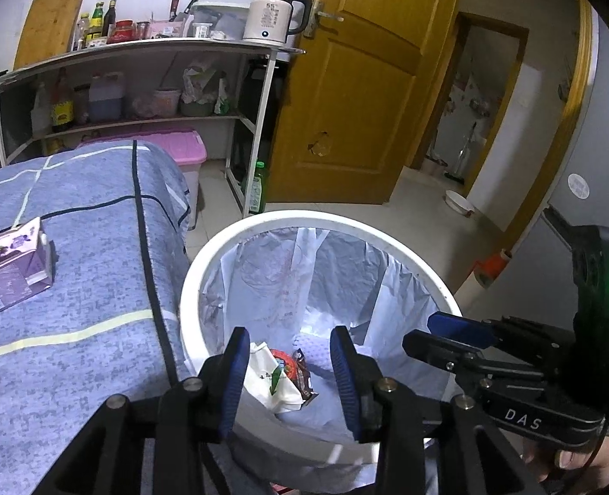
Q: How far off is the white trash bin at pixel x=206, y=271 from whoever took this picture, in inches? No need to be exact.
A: about 8 in
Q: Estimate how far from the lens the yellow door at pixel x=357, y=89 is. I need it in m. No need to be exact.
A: about 1.04 m
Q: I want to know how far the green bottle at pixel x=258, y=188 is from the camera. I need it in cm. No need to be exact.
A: about 109 cm
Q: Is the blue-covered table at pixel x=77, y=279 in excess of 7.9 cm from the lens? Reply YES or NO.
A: YES
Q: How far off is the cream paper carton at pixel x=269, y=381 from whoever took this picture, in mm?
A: about 248 mm
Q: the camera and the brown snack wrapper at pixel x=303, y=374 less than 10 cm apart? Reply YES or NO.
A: NO
